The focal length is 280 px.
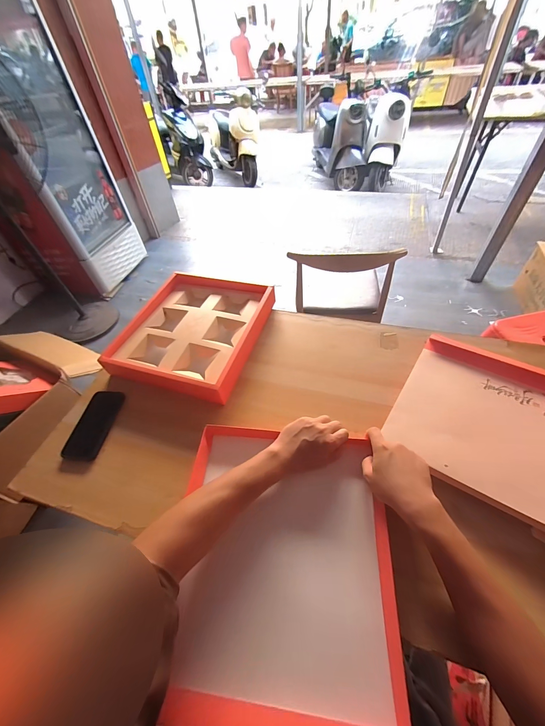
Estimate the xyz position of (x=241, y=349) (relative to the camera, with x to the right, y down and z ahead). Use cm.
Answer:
(-7.3, -3.1, 65.5)

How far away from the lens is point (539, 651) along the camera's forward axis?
294 mm

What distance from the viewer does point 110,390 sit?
2.210 ft

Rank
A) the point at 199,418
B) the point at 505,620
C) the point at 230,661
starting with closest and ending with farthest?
1. the point at 505,620
2. the point at 230,661
3. the point at 199,418

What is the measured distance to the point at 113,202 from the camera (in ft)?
7.34

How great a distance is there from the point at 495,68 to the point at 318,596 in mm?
2552

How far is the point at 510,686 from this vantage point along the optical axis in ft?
0.96

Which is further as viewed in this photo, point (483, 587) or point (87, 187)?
point (87, 187)

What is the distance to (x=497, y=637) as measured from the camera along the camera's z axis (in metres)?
0.31

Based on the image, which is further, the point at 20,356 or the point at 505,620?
the point at 20,356

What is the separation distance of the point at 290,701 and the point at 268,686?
32mm

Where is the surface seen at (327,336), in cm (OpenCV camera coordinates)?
(14.3, -6.9, 72.5)

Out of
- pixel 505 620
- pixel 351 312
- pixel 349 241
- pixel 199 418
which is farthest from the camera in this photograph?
pixel 349 241

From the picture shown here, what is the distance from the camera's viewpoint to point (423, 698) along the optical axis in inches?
16.52

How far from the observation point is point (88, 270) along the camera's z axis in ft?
6.94

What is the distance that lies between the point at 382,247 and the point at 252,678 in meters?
2.69

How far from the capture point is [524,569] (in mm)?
402

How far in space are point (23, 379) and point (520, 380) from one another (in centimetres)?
171.0

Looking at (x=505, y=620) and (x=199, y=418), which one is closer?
(x=505, y=620)

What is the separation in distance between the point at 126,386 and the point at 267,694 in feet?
1.94

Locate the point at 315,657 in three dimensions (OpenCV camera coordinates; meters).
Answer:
(0.060, 0.413, 0.391)

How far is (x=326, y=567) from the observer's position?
0.44 meters

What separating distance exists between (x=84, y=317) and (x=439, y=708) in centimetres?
241.2
